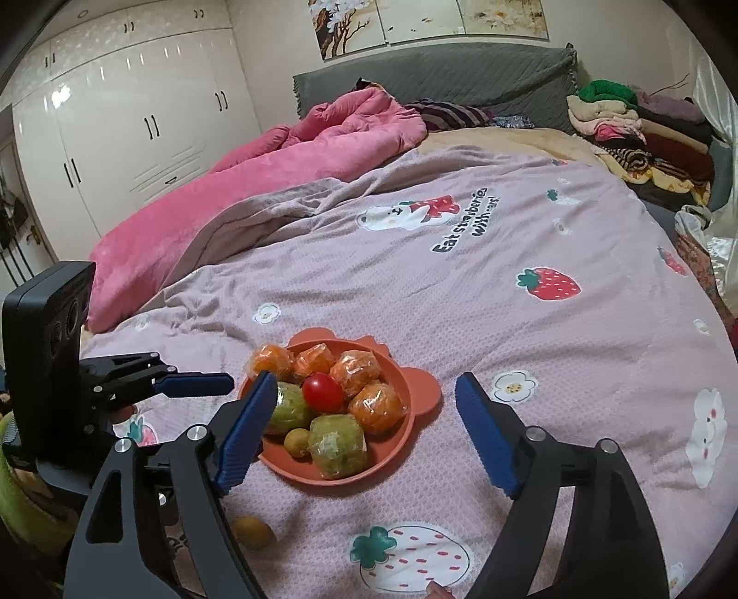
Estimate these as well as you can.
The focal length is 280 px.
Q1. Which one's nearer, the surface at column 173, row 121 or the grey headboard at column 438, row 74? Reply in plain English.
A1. The surface at column 173, row 121 and the grey headboard at column 438, row 74 differ in depth, and the closer of them is the grey headboard at column 438, row 74.

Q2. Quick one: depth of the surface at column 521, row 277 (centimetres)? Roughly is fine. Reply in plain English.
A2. In camera coordinates, the surface at column 521, row 277 has a depth of 28 cm.

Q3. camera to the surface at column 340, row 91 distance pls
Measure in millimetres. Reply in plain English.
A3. In this image, the depth of the surface at column 340, row 91 is roughly 1664 mm.

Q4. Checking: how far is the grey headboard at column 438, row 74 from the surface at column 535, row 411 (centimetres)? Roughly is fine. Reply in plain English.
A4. The distance of the grey headboard at column 438, row 74 from the surface at column 535, row 411 is about 203 cm.

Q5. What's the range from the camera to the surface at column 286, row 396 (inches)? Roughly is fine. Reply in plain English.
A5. The surface at column 286, row 396 has a depth from the camera of 8 in.

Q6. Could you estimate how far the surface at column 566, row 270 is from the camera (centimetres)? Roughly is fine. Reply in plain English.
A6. The camera is separated from the surface at column 566, row 270 by 27 cm.

